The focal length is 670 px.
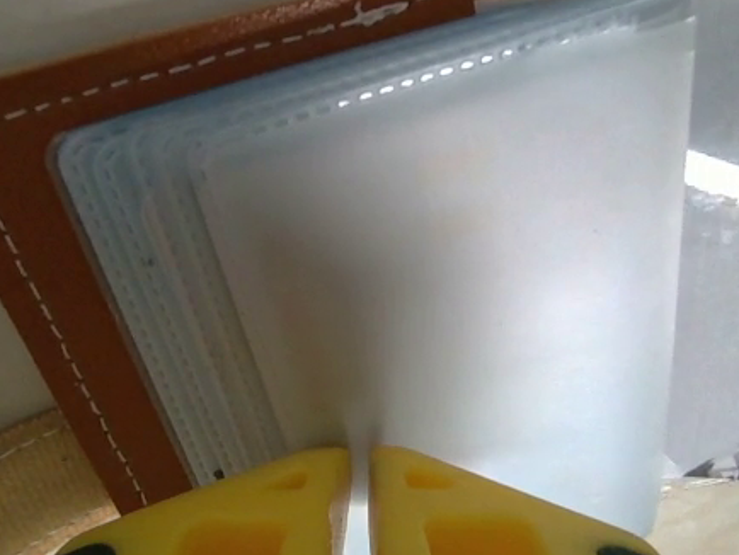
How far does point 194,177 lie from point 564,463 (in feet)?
0.240

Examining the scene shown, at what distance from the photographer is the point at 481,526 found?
7.4 centimetres

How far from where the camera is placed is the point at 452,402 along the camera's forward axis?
9.1 centimetres

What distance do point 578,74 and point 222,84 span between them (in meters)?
0.037

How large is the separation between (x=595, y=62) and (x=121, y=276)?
5.5 cm

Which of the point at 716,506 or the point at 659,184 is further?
the point at 716,506

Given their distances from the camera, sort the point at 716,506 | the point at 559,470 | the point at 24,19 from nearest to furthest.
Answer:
1. the point at 24,19
2. the point at 559,470
3. the point at 716,506

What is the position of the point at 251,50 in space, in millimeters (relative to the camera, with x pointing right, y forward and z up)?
(-12, 65, 23)

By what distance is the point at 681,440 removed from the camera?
11.3cm

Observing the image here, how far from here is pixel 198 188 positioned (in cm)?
6.5

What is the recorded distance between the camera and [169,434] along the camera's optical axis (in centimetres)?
8.4

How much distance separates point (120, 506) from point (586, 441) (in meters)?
0.067

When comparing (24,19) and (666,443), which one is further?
(666,443)

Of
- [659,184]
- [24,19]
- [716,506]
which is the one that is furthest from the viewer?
[716,506]

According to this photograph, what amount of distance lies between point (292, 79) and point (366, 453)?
5.2 cm

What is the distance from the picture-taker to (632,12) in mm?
69

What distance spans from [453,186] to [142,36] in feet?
0.117

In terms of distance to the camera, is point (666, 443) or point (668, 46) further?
point (666, 443)

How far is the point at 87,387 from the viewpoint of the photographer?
7.7 centimetres

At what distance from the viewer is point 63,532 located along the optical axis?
8.8cm

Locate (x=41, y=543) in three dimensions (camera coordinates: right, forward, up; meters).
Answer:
(-0.042, 0.087, -0.034)

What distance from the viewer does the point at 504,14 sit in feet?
0.228

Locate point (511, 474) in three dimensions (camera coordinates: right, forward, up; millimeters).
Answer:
(21, 103, -29)
